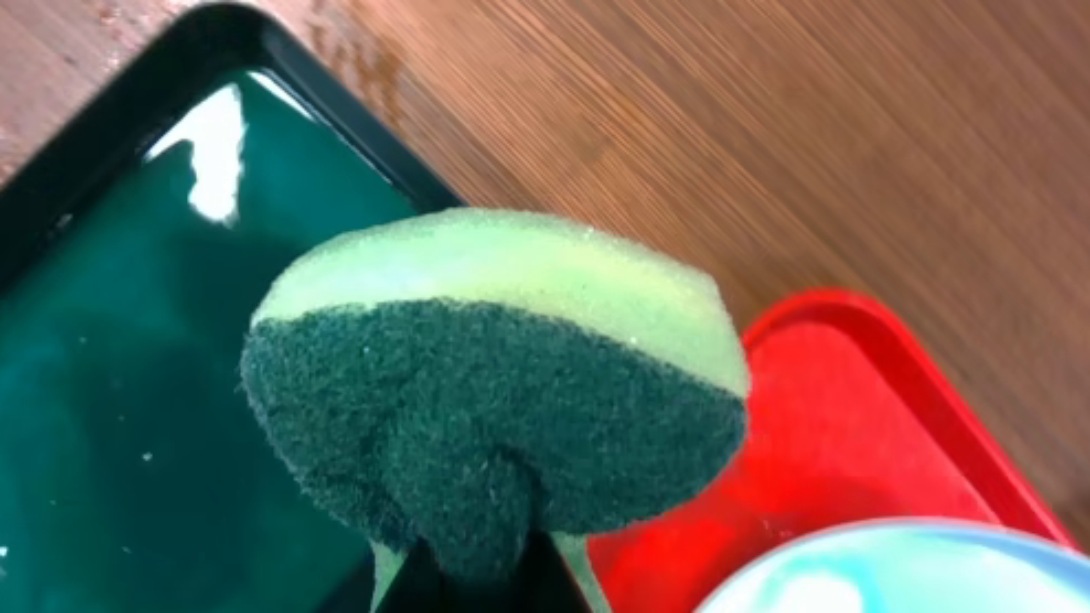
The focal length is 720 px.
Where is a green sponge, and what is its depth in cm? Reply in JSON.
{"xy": [499, 384], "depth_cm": 8.0}
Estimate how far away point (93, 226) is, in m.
0.268
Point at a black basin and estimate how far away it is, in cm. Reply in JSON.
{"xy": [25, 420], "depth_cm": 26.4}
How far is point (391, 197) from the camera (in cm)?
28.6
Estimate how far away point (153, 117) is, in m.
0.268
